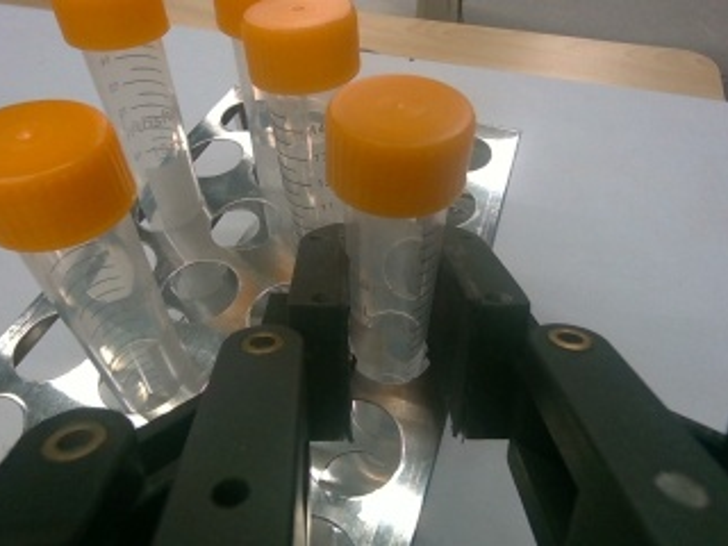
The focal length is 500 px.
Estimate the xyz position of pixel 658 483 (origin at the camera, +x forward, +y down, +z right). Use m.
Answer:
(0.049, 0.021, 0.029)

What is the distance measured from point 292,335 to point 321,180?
0.034 m

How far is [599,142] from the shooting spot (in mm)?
269

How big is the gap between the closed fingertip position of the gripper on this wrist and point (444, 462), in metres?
0.082

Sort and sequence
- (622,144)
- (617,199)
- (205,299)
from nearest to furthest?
(205,299) → (617,199) → (622,144)

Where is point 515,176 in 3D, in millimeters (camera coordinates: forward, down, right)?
(254, -49, 77)

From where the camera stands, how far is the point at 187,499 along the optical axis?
0.048m

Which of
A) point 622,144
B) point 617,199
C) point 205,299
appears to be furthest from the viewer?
point 622,144

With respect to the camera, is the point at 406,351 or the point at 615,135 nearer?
the point at 406,351

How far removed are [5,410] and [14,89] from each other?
0.794ft

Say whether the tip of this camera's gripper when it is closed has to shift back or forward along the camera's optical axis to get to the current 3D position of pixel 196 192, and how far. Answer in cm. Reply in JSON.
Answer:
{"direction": "forward", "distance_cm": 2.1}

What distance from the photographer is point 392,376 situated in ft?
0.300

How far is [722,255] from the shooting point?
0.221m

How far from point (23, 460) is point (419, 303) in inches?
2.27

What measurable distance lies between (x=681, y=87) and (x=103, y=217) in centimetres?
38.7

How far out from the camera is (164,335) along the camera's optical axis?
9.6 cm

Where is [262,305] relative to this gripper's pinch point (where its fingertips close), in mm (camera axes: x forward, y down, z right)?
(4, 1, -30)

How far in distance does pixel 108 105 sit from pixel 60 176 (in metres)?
0.061

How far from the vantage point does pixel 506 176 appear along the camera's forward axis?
14.5cm

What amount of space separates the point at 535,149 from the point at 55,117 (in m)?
0.246

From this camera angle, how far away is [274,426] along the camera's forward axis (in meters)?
0.057

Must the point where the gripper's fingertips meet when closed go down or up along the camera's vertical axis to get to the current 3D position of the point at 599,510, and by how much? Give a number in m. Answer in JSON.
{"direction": "down", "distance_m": 0.019}

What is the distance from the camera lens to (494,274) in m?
0.084

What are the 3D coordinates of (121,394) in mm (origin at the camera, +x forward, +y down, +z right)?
(89, 22, -44)

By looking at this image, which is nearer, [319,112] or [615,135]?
[319,112]

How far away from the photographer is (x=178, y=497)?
4.8cm

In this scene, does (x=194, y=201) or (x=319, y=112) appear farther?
(x=194, y=201)
